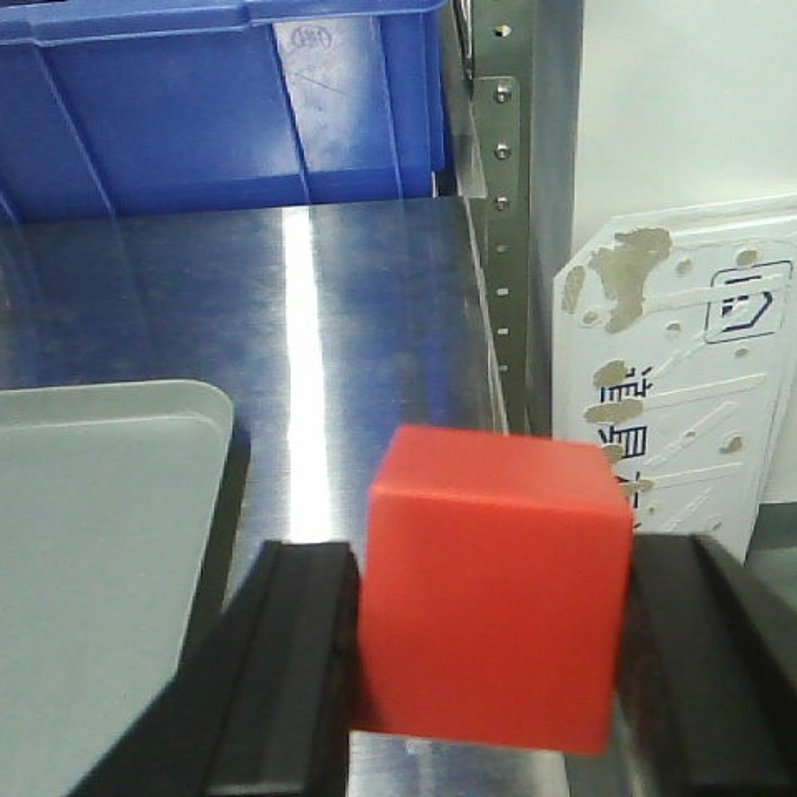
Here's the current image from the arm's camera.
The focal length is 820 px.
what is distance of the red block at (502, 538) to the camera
9.8 centimeters
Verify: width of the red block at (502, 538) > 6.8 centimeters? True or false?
False
